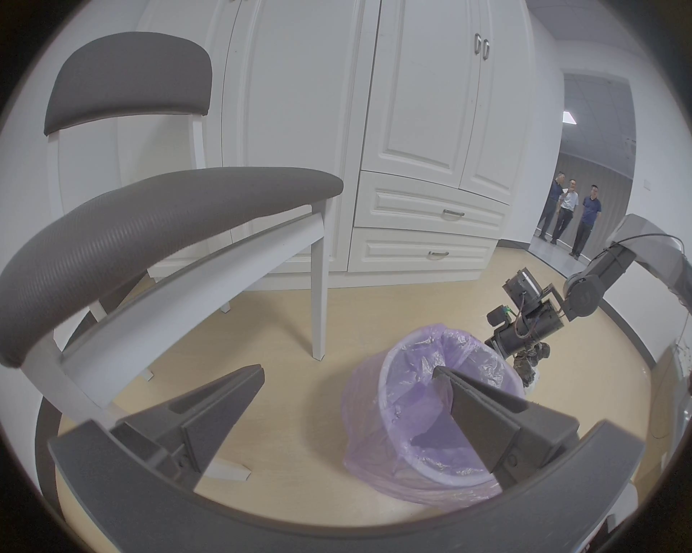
The actual distance between the point at (446, 144) and the point at (373, 402) is close to seventy-four centimetres.
Comparing the point at (449, 287) with the point at (397, 170), the object at greater depth is the point at (449, 287).
The point at (320, 368) has a depth from the camera of forty-six centimetres.
